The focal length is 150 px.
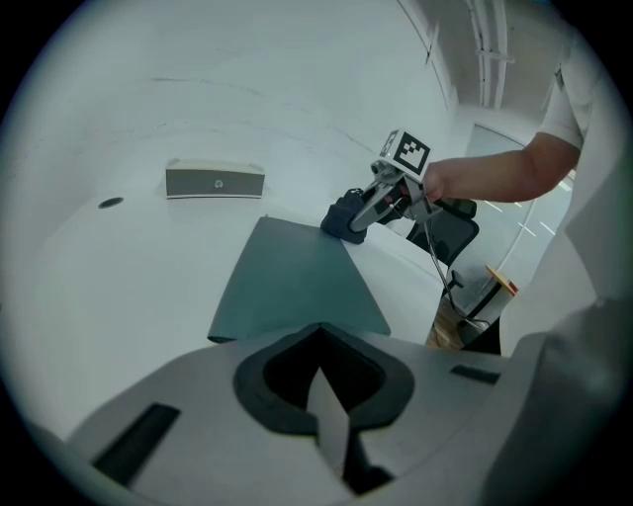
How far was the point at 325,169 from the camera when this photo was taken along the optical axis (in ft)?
2.06

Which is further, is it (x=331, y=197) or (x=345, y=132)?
(x=331, y=197)

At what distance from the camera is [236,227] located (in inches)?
9.01

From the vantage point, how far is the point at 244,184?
1.118 feet

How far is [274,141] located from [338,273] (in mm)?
512

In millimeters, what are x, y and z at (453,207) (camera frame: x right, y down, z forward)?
(1119, -370, 954)

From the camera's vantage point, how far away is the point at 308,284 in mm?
150

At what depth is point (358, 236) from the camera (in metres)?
0.27

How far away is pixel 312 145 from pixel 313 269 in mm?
569

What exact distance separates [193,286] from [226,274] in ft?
0.12

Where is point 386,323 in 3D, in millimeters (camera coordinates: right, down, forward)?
(67, 71, 132)

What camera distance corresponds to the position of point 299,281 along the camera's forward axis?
0.15m

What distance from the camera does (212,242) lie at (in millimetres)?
178

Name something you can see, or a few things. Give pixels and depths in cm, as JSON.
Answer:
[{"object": "notebook", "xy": [298, 288], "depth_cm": 14.1}, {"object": "white box", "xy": [215, 181], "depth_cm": 29.2}, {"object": "cloth", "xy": [343, 216], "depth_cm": 25.1}]

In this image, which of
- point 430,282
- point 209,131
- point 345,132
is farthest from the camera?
point 345,132

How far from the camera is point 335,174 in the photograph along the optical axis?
26.71 inches

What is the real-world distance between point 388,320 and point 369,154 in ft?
2.89

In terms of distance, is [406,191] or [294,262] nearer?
[294,262]
